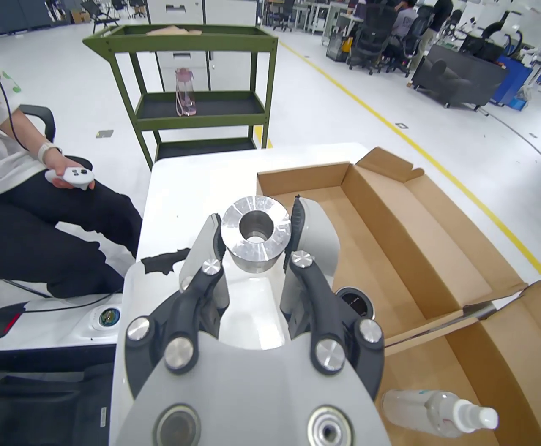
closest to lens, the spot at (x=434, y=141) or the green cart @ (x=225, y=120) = the green cart @ (x=225, y=120)
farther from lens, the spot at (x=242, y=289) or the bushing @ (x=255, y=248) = the spot at (x=242, y=289)
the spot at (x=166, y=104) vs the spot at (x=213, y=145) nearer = the spot at (x=166, y=104)
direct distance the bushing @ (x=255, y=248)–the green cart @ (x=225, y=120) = 40 inches
